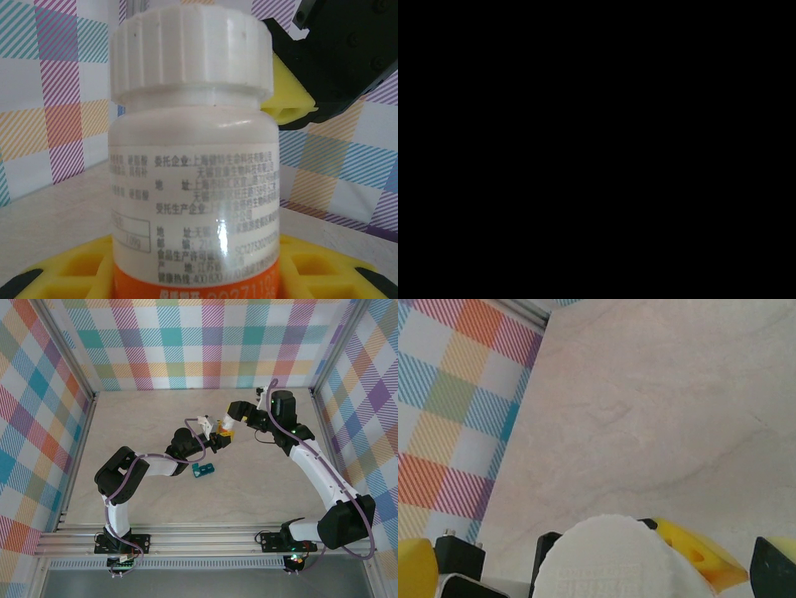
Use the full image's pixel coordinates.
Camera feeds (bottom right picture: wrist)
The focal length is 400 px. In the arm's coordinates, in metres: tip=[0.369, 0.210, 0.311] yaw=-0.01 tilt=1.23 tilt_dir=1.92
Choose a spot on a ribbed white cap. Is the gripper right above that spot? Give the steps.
Ribbed white cap: pixel (608, 588)
Where the gripper would land: (621, 565)
Gap right in the picture ≈ -0.003 m
Gap up in the picture ≈ -0.005 m
Picture right, in the arm's axes = (cos(yaw), sin(yaw)) = (cos(-0.01), sin(-0.01)) = (1.000, -0.010)
Picture up, in the arm's axes = (-sin(yaw), cos(yaw)) = (0.010, 1.000)
Move = gap right × picture right + gap up × picture up = -0.003 × (1.000, -0.010) + (-0.005) × (0.010, 1.000) = (-0.003, -0.005) m
Target = tip + move = (0.369, 0.210) + (-0.003, -0.005) = (0.366, 0.205) m
Length of the move = √((-0.003)² + (-0.005)²) = 0.006 m
Lined up (within 0.02 m)? 0.006 < 0.02, so yes
